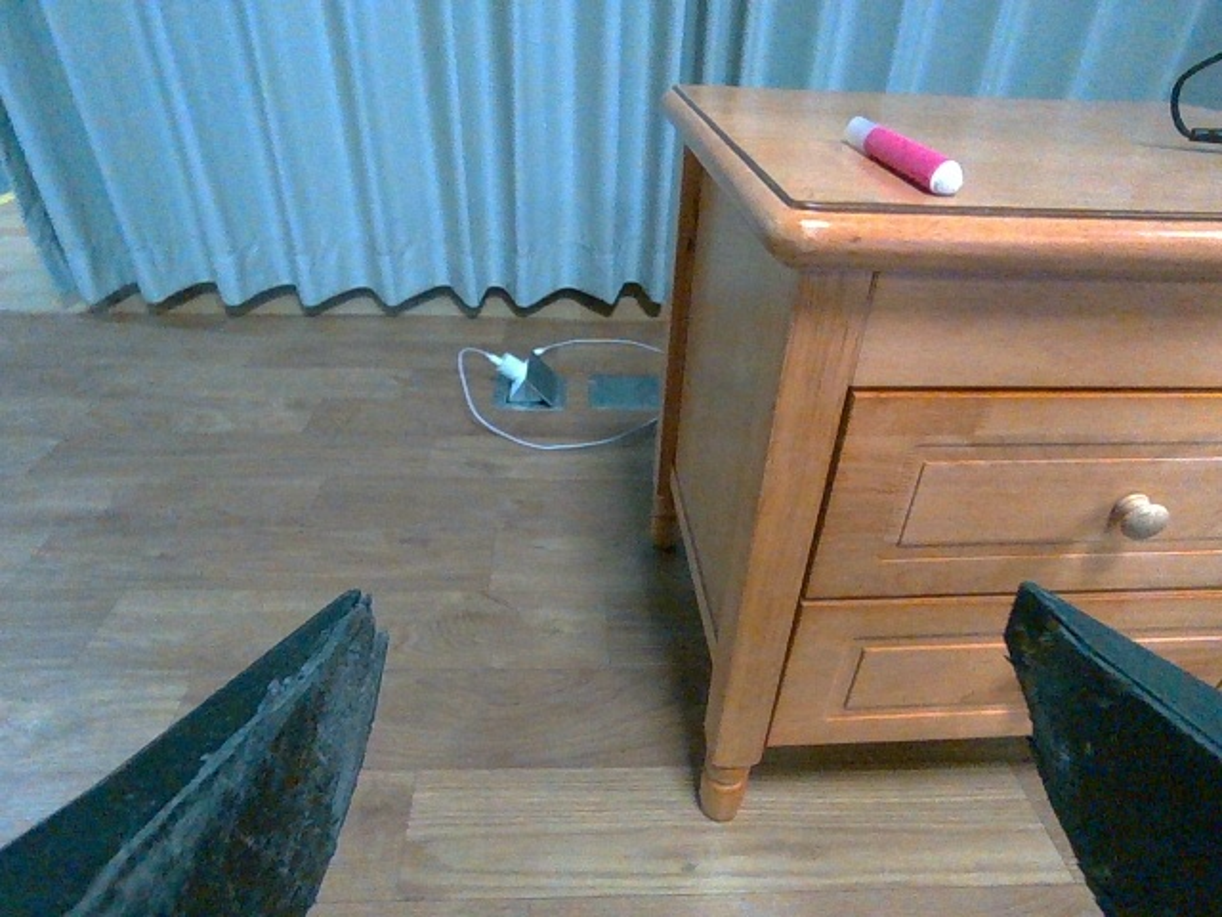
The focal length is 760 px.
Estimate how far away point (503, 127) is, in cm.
134.6
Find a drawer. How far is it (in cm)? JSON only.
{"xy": [965, 491], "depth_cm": 44.6}
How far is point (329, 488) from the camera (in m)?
1.028
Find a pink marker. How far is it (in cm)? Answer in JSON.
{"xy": [936, 172], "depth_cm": 35.5}
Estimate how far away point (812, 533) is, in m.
0.453
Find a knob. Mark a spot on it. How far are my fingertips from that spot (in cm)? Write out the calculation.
Where the fingertips would meet: at (676, 630), depth ≈ 10.2 cm
Knob: at (1138, 516), depth ≈ 44.9 cm
Forward = object depth − fingertip depth = 44.9 − 10.2 = 34.7 cm
Right of the fingertips ≈ 30.6 cm
Down from the fingertips ≈ 0.7 cm
Distance = √(forward² + right² + down²) = √(34.7² + 30.6² + 0.7²) = 46.3 cm
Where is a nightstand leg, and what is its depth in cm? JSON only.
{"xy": [722, 784], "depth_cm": 61.4}
